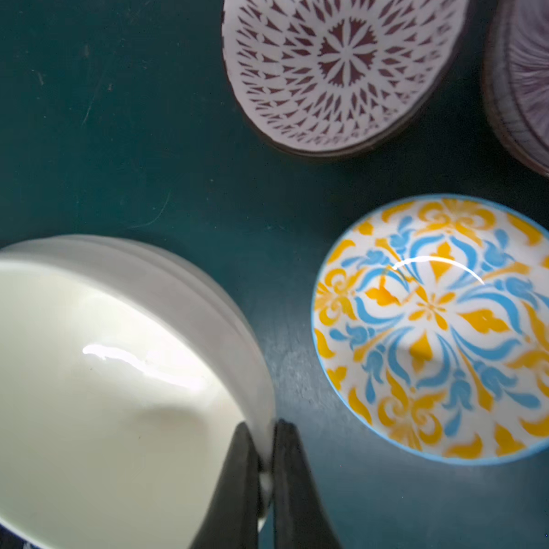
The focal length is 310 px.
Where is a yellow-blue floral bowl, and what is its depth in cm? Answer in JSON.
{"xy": [457, 311], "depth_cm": 17.7}
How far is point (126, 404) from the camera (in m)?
0.135
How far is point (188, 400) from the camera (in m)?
0.136
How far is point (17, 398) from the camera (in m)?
0.114
